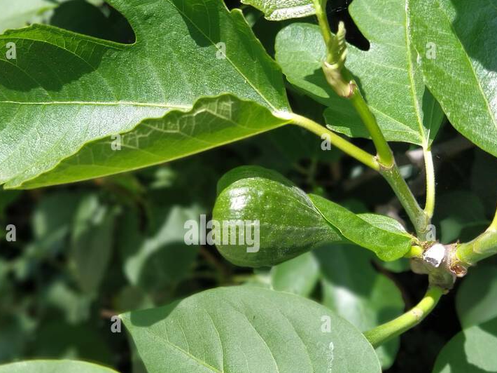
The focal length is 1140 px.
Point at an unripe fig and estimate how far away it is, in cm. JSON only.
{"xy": [266, 219], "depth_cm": 30.2}
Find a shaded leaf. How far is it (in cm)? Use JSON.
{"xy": [113, 76], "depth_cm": 31.7}
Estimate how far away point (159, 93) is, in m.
0.319
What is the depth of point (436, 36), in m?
0.316
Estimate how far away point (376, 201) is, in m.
0.443
